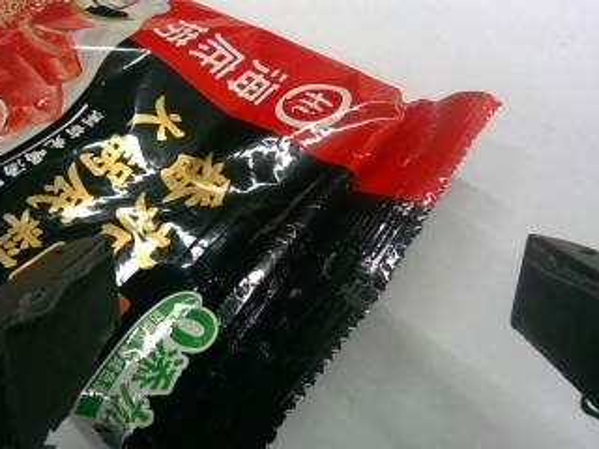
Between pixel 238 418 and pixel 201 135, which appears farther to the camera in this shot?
pixel 201 135

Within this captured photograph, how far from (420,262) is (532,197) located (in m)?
0.056

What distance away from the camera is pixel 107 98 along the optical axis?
5.63 inches

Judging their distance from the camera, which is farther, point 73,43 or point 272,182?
point 73,43

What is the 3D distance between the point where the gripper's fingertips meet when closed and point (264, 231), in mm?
17

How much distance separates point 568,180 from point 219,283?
146mm

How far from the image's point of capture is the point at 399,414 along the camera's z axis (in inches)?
4.91

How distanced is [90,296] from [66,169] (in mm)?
74

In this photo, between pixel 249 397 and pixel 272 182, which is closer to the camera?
pixel 249 397

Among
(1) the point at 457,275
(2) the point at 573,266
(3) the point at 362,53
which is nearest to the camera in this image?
(2) the point at 573,266

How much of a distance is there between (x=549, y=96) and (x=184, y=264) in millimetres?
181

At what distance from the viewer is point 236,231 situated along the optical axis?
0.122 m

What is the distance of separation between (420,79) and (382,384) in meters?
0.140

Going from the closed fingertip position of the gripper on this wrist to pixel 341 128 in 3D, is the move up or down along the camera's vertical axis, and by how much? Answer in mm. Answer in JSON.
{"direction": "up", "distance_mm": 40}

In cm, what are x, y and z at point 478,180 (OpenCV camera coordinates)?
(7.2, -1.8, 16.8)

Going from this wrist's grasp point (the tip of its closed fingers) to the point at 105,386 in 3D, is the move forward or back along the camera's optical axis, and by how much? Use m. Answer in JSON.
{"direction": "back", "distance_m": 0.019}

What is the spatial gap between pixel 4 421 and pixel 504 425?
128mm

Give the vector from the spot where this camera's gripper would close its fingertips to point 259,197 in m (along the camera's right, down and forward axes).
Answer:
(-0.016, -0.015, 0.015)

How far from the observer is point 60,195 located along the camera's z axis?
0.408 ft

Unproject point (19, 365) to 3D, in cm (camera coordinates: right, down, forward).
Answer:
(-4.0, 2.0, 5.6)

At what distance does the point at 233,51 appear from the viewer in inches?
6.34

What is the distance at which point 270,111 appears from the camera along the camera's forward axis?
14.7cm

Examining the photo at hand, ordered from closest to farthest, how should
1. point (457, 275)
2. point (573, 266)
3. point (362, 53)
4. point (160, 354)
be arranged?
point (573, 266) < point (160, 354) < point (457, 275) < point (362, 53)

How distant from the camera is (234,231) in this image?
0.122m

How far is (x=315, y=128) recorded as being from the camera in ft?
0.465

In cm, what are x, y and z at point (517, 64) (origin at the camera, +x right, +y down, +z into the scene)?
(10.6, -7.8, 20.3)

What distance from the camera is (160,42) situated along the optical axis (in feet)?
0.517
